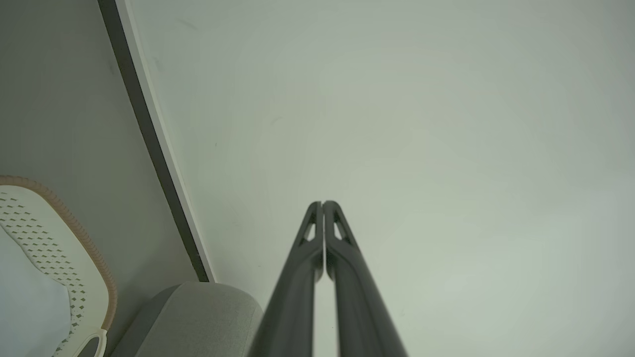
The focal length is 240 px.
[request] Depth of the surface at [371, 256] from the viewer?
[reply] 84.0 cm
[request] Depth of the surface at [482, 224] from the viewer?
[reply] 76.4 cm
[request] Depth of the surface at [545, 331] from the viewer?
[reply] 103.8 cm
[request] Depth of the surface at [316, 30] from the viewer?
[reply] 52.2 cm
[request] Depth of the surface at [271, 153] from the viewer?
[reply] 66.7 cm
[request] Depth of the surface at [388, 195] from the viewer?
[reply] 72.4 cm
